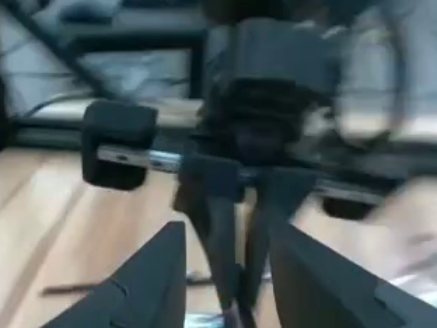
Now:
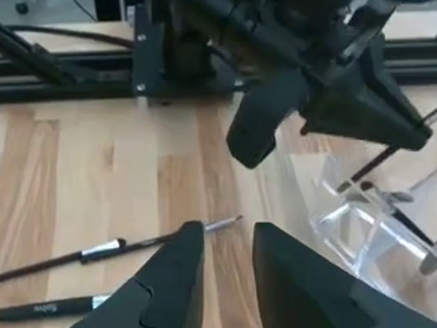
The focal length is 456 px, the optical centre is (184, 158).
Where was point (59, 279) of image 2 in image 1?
hidden
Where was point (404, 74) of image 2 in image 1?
out of view
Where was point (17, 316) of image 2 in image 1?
hidden
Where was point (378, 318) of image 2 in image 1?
on the gripper
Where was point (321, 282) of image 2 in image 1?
on the gripper
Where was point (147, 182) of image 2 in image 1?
hidden
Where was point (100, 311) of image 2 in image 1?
on the gripper
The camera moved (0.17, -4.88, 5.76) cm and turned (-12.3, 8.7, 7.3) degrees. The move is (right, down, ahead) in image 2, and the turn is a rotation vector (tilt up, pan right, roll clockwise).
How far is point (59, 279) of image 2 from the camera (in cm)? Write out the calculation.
Match in image 1: hidden, so can't triangulate
Depth ≈ 35.3 cm
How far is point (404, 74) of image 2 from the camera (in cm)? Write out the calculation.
Match in image 1: out of view, so can't triangulate
Depth ≈ 52.1 cm
